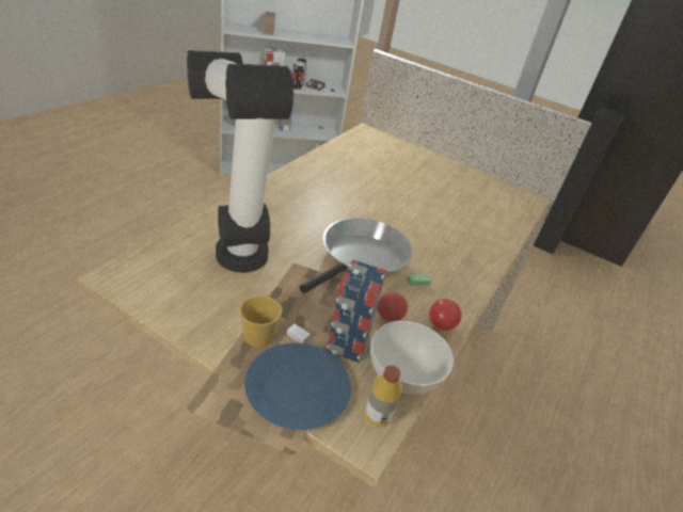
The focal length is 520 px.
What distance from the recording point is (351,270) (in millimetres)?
1024

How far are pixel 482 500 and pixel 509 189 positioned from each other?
1.045m

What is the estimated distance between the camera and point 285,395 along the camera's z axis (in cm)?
100.1

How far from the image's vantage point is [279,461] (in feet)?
5.323

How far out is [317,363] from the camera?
1070 mm

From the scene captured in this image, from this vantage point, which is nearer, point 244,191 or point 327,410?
point 327,410

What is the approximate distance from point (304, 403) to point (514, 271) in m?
1.316

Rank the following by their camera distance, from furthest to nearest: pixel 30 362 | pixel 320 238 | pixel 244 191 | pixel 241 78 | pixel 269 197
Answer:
pixel 30 362 → pixel 269 197 → pixel 320 238 → pixel 244 191 → pixel 241 78

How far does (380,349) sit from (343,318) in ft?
0.410

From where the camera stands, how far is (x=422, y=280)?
1.327 metres

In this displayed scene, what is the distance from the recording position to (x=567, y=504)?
5.449 ft

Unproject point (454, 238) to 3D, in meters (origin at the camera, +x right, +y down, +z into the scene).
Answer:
(0.335, -0.052, 1.536)

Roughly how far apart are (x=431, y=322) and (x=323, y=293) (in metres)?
0.266

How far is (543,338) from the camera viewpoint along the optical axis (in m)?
2.263

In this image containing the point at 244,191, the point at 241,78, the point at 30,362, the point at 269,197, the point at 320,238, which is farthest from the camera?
the point at 30,362

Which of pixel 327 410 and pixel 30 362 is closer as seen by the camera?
pixel 327 410

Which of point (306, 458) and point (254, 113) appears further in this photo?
point (306, 458)

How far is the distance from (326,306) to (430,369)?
285 millimetres

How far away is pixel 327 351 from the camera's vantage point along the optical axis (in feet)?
3.575

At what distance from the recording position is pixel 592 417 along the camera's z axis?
1.957 m

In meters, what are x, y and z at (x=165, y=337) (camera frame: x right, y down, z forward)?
(-0.365, 0.170, 1.072)

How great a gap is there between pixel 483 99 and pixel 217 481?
59.82 inches

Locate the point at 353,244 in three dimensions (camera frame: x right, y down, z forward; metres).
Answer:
(0.034, -0.031, 1.425)
